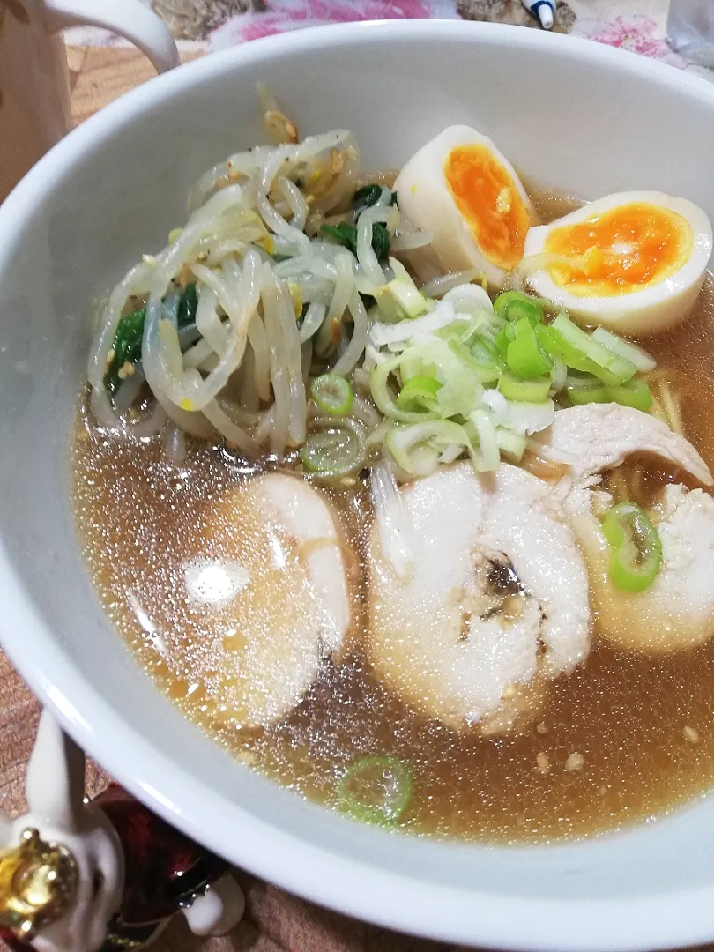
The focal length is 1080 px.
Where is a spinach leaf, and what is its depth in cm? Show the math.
Pixel: (136, 334)
Edge pixels: (104, 377), (195, 287)
Span in the image = √((195 − 104)² + (377 − 287)²) = 128 px
True span ≈ 3.4 cm
Depth = focal length × true span / span in the image = 1080 × 3.4 / 128 = 28.7 cm
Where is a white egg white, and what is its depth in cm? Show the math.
Pixel: (442, 205)
Edge pixels: (432, 139), (493, 287)
Span in the image = √((493 − 432)² + (287 − 139)²) = 160 px
True span ≈ 4.8 cm
Depth = focal length × true span / span in the image = 1080 × 4.8 / 160 = 32.4 cm
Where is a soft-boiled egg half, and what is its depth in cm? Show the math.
Pixel: (466, 202)
Edge pixels: (430, 141), (507, 272)
Span in the image = √((507 − 430)² + (272 − 141)²) = 152 px
True span ≈ 4.6 cm
Depth = focal length × true span / span in the image = 1080 × 4.6 / 152 = 32.7 cm
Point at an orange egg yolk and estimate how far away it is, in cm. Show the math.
Pixel: (620, 249)
Edge pixels: (549, 266), (690, 234)
Span in the image = √((690 − 549)² + (266 − 234)²) = 145 px
True span ≈ 4.5 cm
Depth = focal length × true span / span in the image = 1080 × 4.5 / 145 = 33.5 cm
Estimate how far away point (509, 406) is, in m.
0.298
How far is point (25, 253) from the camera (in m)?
0.260
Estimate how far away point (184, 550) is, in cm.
28.6
